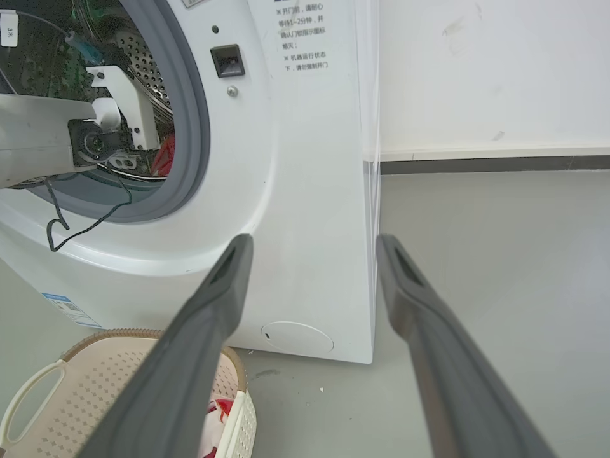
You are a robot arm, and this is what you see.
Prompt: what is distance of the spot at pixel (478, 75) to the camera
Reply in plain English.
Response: From where the picture was taken, the spot at pixel (478, 75) is about 70.7 cm away.

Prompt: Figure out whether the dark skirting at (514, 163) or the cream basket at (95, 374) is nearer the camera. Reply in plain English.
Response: Of the two, the cream basket at (95, 374) and the dark skirting at (514, 163), the one nearest the camera is the cream basket.

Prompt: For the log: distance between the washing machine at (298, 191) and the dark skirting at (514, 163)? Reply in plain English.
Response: A string stretched from the washing machine at (298, 191) to the dark skirting at (514, 163) would measure 78.7 cm.

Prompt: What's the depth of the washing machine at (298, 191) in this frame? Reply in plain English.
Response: Along the camera's viewing axis, the washing machine at (298, 191) is 28.5 cm out.

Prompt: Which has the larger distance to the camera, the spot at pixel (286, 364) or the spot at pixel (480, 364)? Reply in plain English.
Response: Comparing the spot at pixel (286, 364) with the spot at pixel (480, 364), the object at greater depth is the spot at pixel (286, 364).

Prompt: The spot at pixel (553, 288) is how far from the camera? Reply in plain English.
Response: The camera is separated from the spot at pixel (553, 288) by 57.2 cm.

